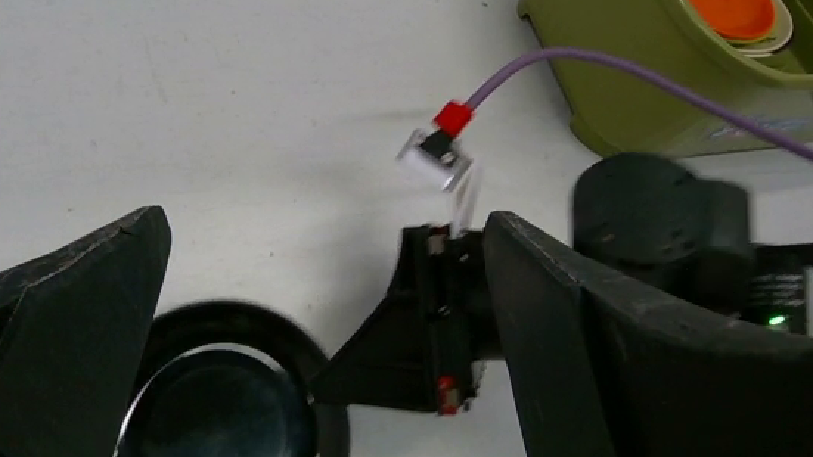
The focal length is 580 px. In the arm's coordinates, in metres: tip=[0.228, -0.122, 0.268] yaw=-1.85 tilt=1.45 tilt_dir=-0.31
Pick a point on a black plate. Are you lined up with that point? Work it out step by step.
Black plate: pixel (223, 428)
Going straight down, the gripper lands at: (213, 392)
Gap right in the image ~ 0.009 m
Gap up in the image ~ -0.019 m
Image right, in the arm's axes = (cos(yaw), sin(yaw)) = (cos(-1.85), sin(-1.85)) = (-0.276, -0.961)
Image up, in the arm's axes = (-sin(yaw), cos(yaw)) = (0.961, -0.276)
Move = gap right * image right + gap up * image up = 0.009 * (-0.276, -0.961) + (-0.019) * (0.961, -0.276) = (-0.021, -0.003) m
Goal = tip + move = (0.228, -0.122) + (-0.021, -0.003) = (0.207, -0.125) m
Distance to move = sqrt((-0.021)**2 + (-0.003)**2) = 0.021 m
Lined up (within 0.02 m)? 0.021 >= 0.02, so no
